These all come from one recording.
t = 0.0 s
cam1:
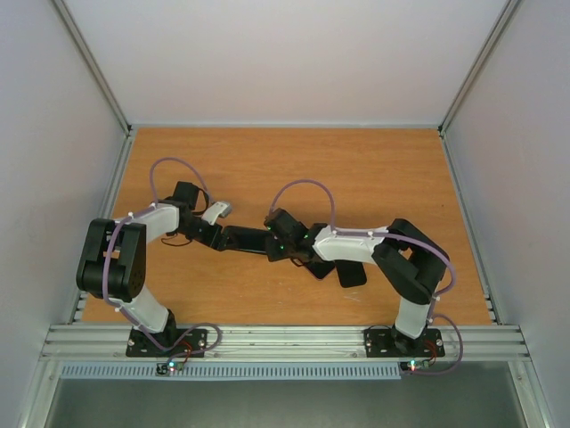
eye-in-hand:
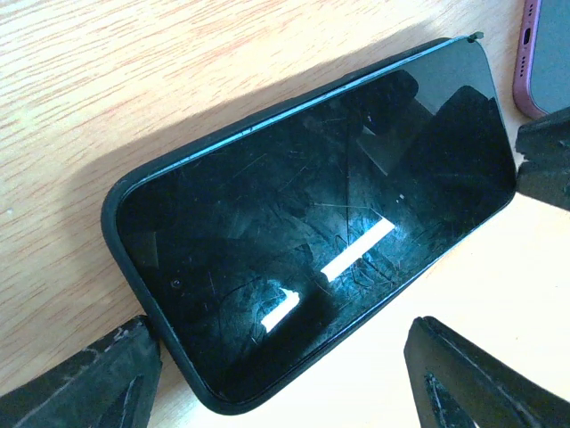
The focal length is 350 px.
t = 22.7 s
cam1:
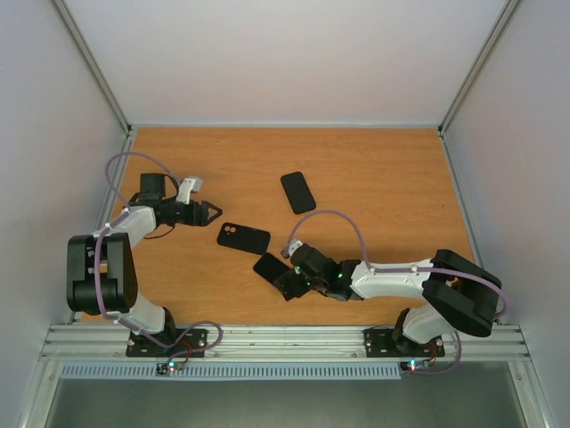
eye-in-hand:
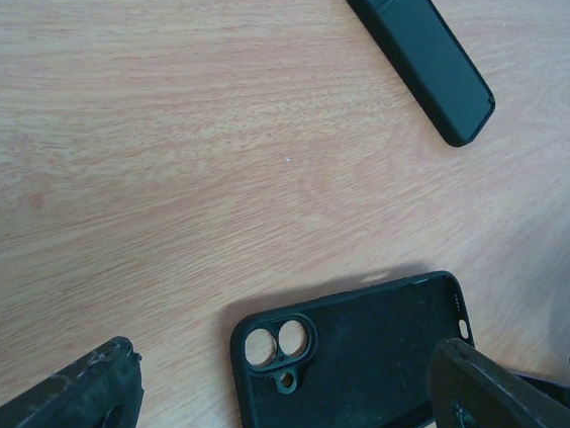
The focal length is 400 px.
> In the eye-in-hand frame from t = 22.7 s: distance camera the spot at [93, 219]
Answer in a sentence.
It's roughly 159 millimetres from the lens.
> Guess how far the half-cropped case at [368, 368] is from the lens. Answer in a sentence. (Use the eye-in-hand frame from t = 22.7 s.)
The depth is 204 millimetres.
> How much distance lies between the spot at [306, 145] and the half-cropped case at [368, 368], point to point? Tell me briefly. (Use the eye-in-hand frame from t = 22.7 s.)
Around 125 millimetres.
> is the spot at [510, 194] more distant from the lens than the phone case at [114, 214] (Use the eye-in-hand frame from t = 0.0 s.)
Yes.
